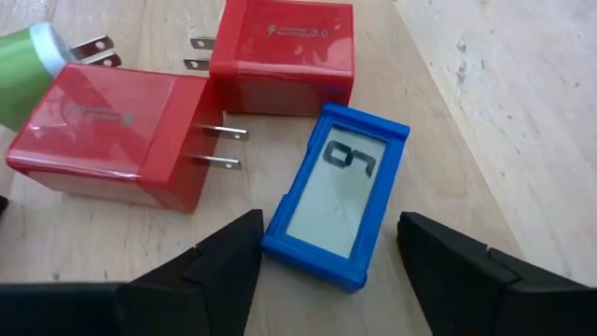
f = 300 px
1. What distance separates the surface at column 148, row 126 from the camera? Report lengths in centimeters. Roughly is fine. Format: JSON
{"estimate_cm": 10}
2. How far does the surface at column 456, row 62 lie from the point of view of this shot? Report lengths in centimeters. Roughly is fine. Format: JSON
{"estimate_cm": 15}
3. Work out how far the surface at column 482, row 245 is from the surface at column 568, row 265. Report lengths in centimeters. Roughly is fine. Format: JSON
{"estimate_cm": 6}
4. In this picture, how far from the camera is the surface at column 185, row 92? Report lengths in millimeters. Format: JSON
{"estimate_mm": 106}
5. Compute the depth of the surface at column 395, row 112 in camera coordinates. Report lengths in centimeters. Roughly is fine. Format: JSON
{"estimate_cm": 14}
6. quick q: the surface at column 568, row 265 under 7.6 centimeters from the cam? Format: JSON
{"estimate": false}
